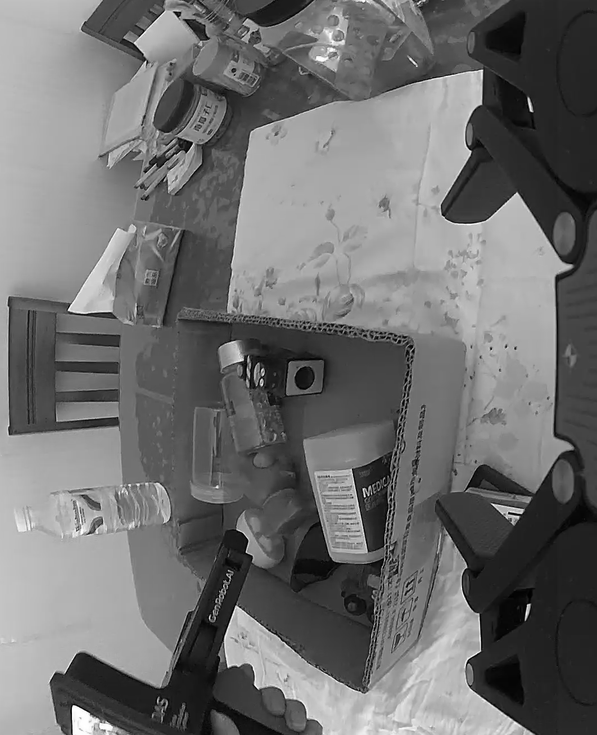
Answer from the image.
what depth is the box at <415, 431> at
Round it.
~8 in

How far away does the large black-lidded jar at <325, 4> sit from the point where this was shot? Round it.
~8 in

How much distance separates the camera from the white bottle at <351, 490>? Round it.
~9 in

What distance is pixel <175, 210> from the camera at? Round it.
~21 in

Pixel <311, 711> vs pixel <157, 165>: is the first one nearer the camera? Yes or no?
yes

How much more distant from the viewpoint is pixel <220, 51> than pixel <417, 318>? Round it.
~3 in

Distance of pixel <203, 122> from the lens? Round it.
~17 in

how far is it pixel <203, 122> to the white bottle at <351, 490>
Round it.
~17 in

